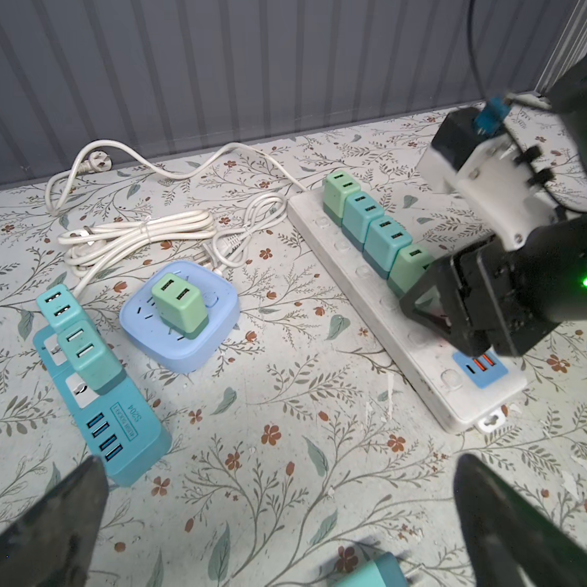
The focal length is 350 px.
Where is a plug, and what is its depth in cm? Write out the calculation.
Position in the image: (180, 305)
Opposite edges: (153, 285), (207, 323)
Size in pixels = √((207 - 153)² + (323 - 285)²) = 66 px
Physical size ≈ 5.6 cm
Depth = focal length × physical size / size in pixels = 350 × 5.6 / 66 = 29.7 cm
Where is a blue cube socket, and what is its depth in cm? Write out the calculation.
Position in the image: (387, 238)
Opposite edges: (369, 264), (398, 223)
Size in pixels = √((398 - 369)² + (264 - 223)²) = 50 px
Physical size ≈ 4.9 cm
Depth = focal length × physical size / size in pixels = 350 × 4.9 / 50 = 34.3 cm
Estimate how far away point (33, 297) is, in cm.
39.4
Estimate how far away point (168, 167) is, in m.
0.550
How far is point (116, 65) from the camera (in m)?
0.497
